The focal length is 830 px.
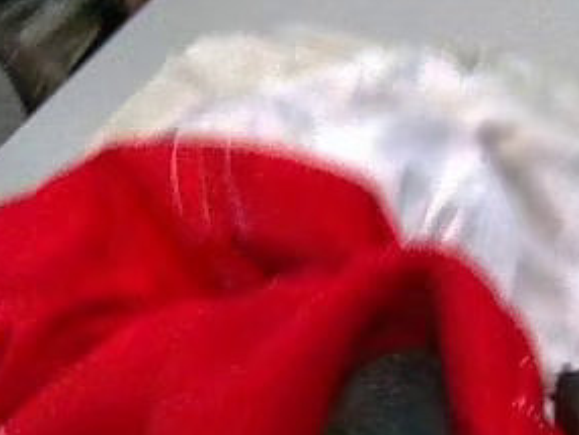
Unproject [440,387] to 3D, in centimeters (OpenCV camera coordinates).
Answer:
(1.4, 1.5, 7.2)

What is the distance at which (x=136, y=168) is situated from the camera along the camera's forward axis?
25.3 centimetres

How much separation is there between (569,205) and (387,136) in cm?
6.2

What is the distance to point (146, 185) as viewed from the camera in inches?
9.74

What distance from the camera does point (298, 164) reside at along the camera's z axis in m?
0.239

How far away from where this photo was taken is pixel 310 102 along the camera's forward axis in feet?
0.974

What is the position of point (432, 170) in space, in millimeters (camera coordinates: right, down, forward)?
(44, -14, 254)

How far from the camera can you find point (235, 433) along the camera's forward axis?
88 millimetres

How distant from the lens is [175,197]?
24.0 centimetres

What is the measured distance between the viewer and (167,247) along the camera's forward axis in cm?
23.0

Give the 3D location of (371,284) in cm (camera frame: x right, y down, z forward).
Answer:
(0.9, 0.7, 9.1)

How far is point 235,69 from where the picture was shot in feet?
1.409

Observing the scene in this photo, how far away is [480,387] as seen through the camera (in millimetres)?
71

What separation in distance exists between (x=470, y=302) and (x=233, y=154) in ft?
0.557
